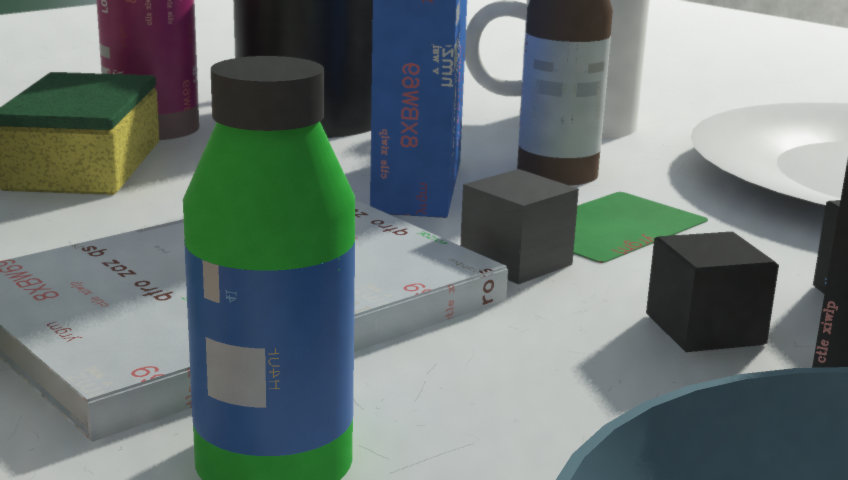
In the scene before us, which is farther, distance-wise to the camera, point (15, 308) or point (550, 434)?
point (15, 308)

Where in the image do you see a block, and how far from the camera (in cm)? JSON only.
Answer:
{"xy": [520, 223], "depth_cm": 47.5}

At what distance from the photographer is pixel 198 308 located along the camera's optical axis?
1.046 ft

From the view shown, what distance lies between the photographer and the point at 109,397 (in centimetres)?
35.8

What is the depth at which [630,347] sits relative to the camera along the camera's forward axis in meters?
0.432

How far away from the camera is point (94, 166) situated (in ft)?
1.852

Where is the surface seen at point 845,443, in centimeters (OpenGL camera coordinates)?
(11.3, -5.5, -31.3)

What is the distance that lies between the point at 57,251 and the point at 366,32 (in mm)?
263

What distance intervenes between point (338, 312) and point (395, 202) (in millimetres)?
236

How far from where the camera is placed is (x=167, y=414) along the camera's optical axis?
0.374 metres

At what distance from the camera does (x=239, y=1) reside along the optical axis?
26.25 inches

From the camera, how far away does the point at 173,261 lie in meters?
0.458

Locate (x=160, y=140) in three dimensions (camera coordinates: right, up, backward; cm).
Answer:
(-14.9, 5.6, -66.1)

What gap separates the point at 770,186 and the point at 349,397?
30.6 cm

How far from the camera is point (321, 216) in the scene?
30.8 cm

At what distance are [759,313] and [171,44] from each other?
1.202 ft

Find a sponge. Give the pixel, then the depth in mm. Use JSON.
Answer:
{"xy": [77, 133], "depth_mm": 559}

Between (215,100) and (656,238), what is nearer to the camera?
(215,100)

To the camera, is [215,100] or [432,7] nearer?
[215,100]
